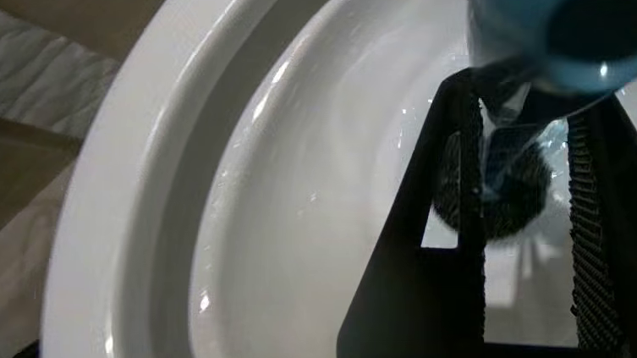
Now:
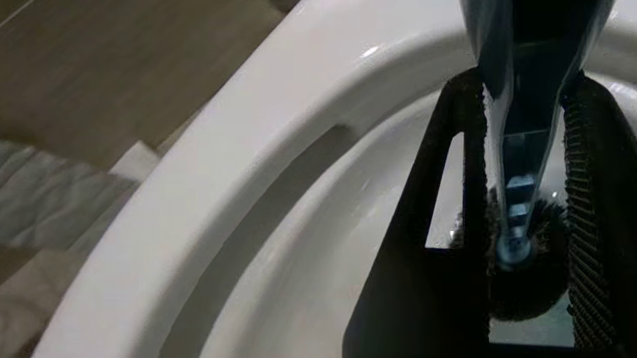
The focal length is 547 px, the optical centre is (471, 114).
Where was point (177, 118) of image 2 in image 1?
hidden
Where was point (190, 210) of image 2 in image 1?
[207, 18]
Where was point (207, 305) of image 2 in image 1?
[225, 116]
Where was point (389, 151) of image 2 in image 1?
out of view
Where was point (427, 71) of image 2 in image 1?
out of view
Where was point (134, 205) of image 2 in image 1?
[162, 17]
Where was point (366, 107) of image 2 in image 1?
out of view
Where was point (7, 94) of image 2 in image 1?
out of view
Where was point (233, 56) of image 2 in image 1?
out of view
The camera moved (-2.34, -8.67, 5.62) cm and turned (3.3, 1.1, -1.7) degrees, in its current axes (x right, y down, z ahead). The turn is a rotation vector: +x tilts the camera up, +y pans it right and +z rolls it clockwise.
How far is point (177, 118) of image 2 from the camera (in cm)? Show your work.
Same point in image 1: hidden, so can't triangulate
Estimated depth ≈ 73.6 cm
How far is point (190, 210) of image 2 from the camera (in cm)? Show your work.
Same point in image 1: (207, 18)
Lens distortion: small
Without the rotation = (207, 18) rotated by (-3.3, -1.1, 1.7) degrees = (199, 42)
Shift in y = 42 - 210 = -168 px
Pixels from centre = 42 - 114 = -72 px
Depth = (focal length · move down - pixels from centre · move ahead) / shift = (547 · (-8.67) - (-72) · 5.62) / (-168) = (-4742.49 - (-404.64)) / (-168) = -4337.85 / (-168) = 25.8 cm
